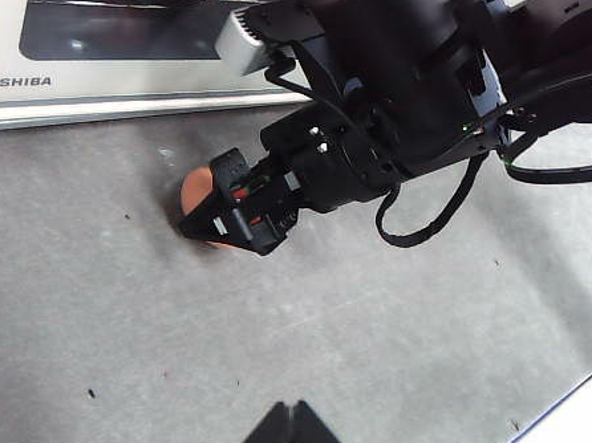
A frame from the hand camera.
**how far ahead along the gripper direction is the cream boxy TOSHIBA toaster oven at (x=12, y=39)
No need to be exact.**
About 23cm.

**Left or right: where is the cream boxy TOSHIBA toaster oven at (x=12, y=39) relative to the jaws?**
Left, that's it.

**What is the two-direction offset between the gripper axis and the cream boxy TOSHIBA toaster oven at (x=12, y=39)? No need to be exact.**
Move the gripper 14cm to the left and 7cm up.

